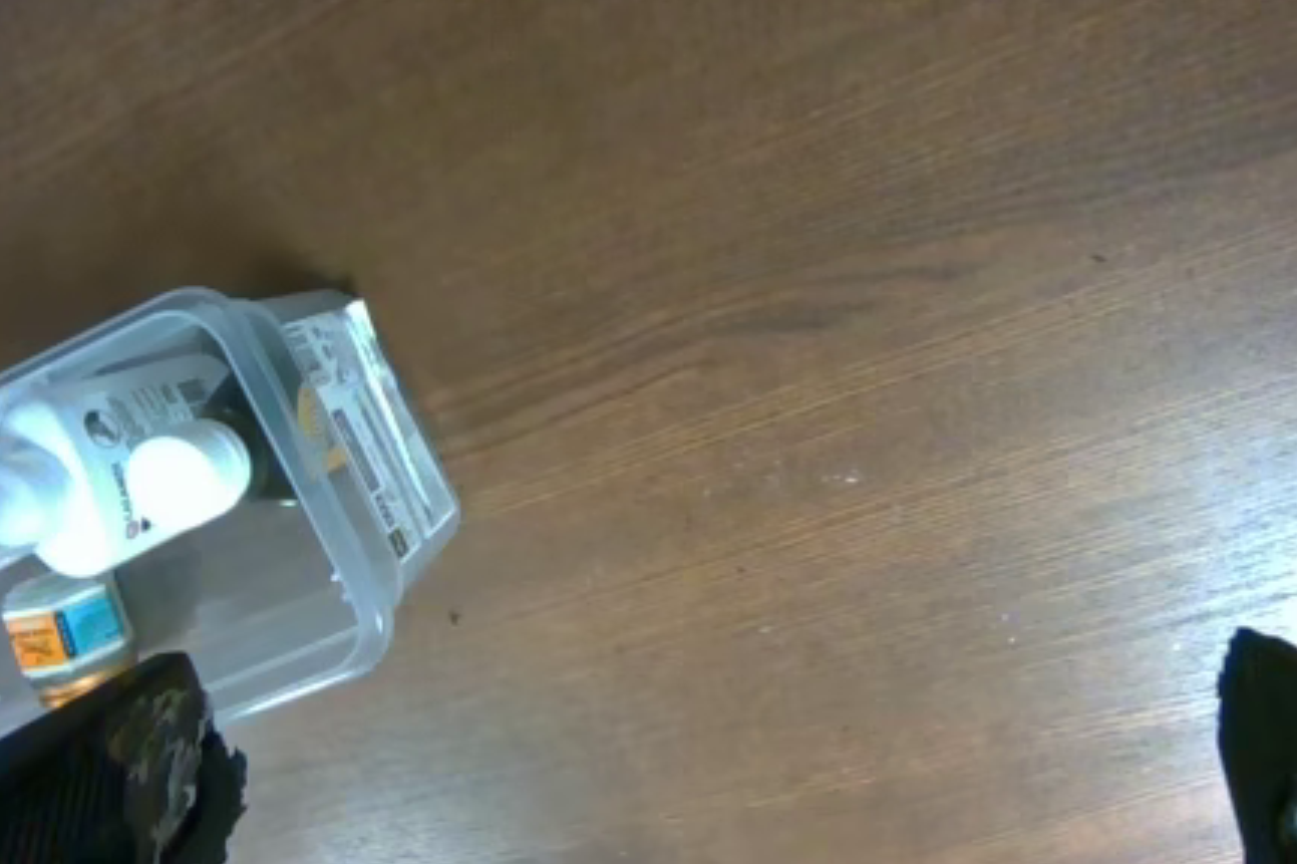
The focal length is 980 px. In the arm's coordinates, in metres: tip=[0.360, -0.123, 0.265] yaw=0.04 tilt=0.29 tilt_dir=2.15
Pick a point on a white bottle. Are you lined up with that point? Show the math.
White bottle: at (52, 498)
Where the gripper would land: (792, 313)
Gap right in the image ≈ -0.223 m
Gap up in the image ≈ -0.048 m
Image right, in the arm's axes = (cos(yaw), sin(yaw)) = (cos(0.04), sin(0.04)) = (0.999, 0.040)
Image up, in the arm's axes = (-sin(yaw), cos(yaw)) = (-0.040, 0.999)
Move = gap right × image right + gap up × image up = -0.223 × (0.999, 0.040) + (-0.048) × (-0.040, 0.999) = (-0.221, -0.057) m
Target = tip + move = (0.360, -0.123) + (-0.221, -0.057) = (0.139, -0.180) m
Distance to move = √((-0.221)² + (-0.057)²) = 0.228 m
Lined up (within 0.02 m)? 0.228 ≥ 0.02, so no
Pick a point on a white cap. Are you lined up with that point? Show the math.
White cap: at (191, 468)
Where the gripper would land: (792, 313)
Gap right in the image ≈ -0.170 m
Gap up in the image ≈ -0.034 m
Image right, in the arm's axes = (cos(yaw), sin(yaw)) = (cos(0.04), sin(0.04)) = (0.999, 0.040)
Image up, in the arm's axes = (-sin(yaw), cos(yaw)) = (-0.040, 0.999)
Move = gap right × image right + gap up × image up = -0.170 × (0.999, 0.040) + (-0.034) × (-0.040, 0.999) = (-0.168, -0.041) m
Target = tip + move = (0.360, -0.123) + (-0.168, -0.041) = (0.192, -0.164) m
Distance to move = √((-0.168)² + (-0.041)²) = 0.173 m
Lined up (within 0.02 m)? 0.173 ≥ 0.02, so no
